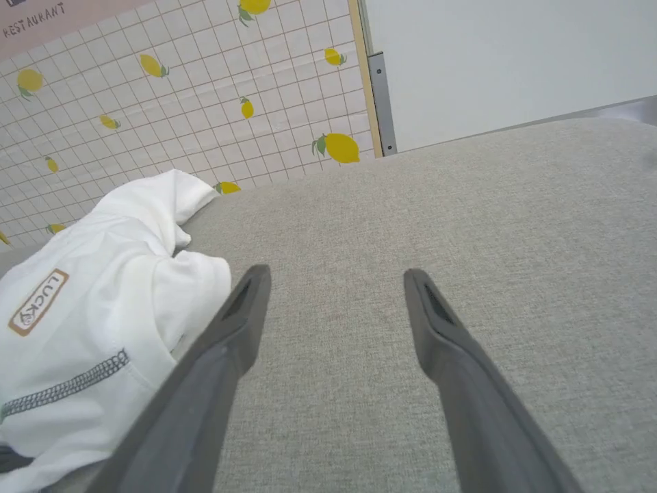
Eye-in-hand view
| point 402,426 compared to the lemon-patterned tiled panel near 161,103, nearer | point 402,426 |
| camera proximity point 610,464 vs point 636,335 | point 610,464 |
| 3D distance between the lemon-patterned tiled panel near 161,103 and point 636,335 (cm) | 94.8 |
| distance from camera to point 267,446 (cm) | 16.1 |
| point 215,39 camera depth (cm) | 73.7 |
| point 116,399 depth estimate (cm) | 17.2 |
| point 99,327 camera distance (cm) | 17.4 |
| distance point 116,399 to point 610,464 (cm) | 22.4 |
